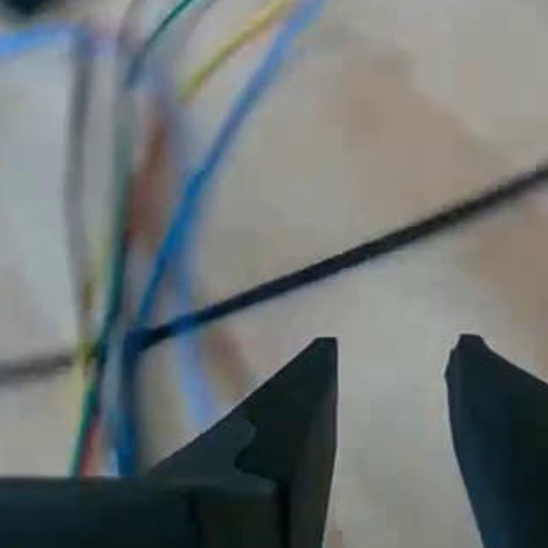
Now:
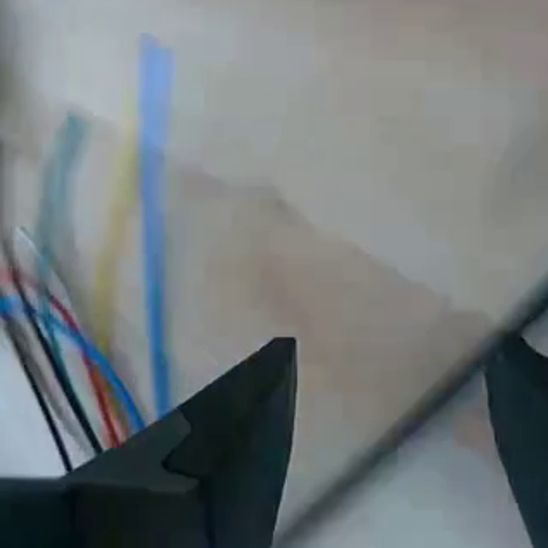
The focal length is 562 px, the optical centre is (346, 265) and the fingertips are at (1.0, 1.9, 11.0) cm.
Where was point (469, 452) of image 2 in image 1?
[456, 269]
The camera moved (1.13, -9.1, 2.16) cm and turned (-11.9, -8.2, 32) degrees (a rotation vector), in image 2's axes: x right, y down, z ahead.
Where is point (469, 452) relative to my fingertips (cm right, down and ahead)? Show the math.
Same point in image 1: (456, 269)
Lens distortion: small
With the camera's turn undone = (456, 269) rotated by (11.9, 8.2, -32) degrees = (494, 68)
Disparity in y = 68 − 452 = -384 px
Pixels from centre = 68 − 265 = -197 px
Depth = (focal length × move down − pixels from centre × move ahead) / disparity = (562 × (-9.1) − (-197) × 2.16) / (-384) = (-5114.2 − (-425.52)) / (-384) = -4688.68 / (-384) = 12.2 cm
Right of the camera = (x − centre x) × depth / focal length = (469 − 346) × 12.2 / 562 = 2.7 cm
Down from the camera = (y − centre y) × depth / focal length = (452 − 265) × 12.2 / 562 = 4.1 cm
Offset = (right, down, depth) − fingertips = (2.7, 4.1, 12.2) − (1.0, 1.9, 11.0) = (1.7, 2.2, 1.2) cm
Between the fingers? no
